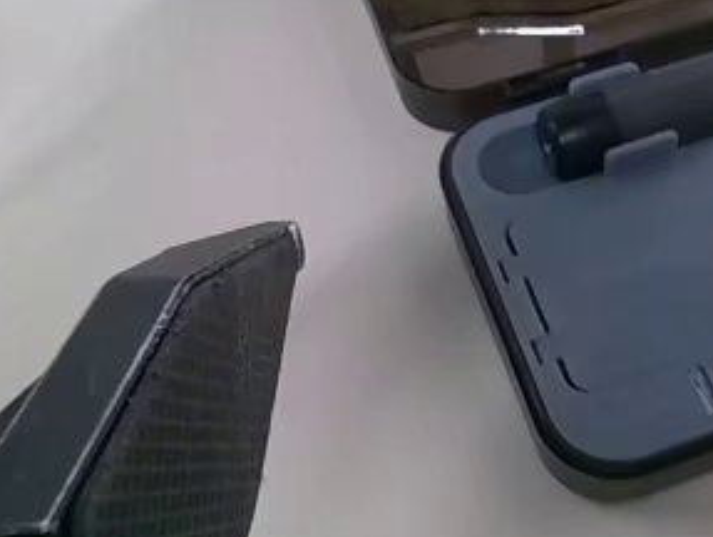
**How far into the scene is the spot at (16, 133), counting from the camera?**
approximately 24.3 cm

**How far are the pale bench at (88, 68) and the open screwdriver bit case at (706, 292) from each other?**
approximately 16.1 cm

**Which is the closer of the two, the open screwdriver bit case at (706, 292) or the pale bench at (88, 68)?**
the open screwdriver bit case

